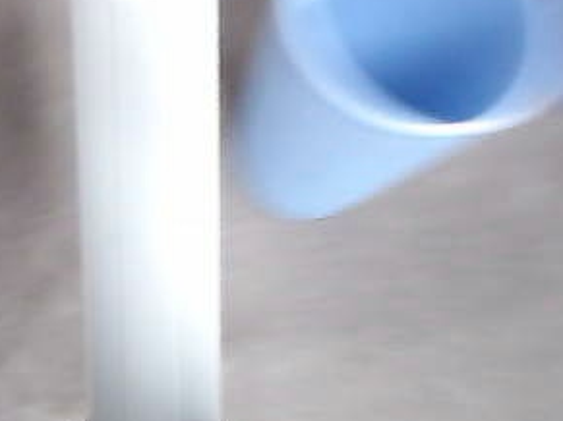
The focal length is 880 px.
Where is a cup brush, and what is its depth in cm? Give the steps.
Pixel: (142, 163)
Opposite edges: (84, 281), (220, 278)
Apparent size = √((220 − 84)² + (281 − 278)²) = 136 px
Physical size ≈ 1.8 cm
Depth = focal length × physical size ÷ apparent size = 880 × 1.8 ÷ 136 = 11.6 cm
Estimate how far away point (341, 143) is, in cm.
26.6
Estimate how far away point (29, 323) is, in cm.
31.7
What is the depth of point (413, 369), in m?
0.338
